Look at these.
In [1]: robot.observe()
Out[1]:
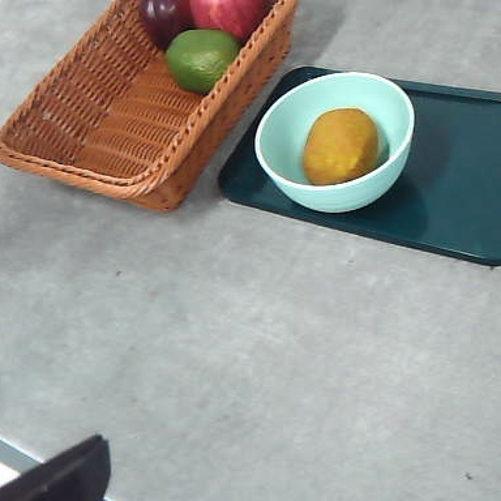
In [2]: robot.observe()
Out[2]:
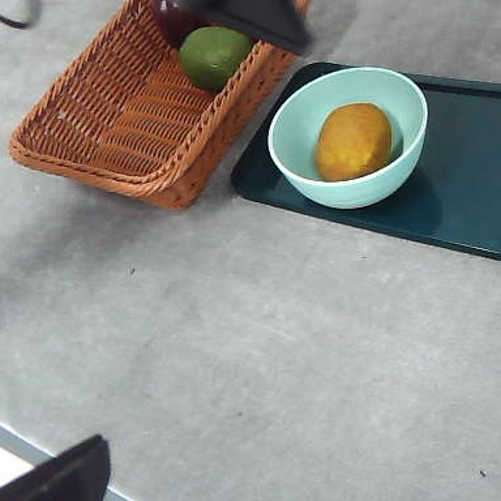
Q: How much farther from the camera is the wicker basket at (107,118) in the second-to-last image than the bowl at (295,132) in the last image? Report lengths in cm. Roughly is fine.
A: 11 centimetres
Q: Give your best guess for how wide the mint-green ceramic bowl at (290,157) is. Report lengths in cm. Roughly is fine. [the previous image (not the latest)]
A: 12 centimetres
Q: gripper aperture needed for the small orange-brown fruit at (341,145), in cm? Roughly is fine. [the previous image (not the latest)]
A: 6 centimetres
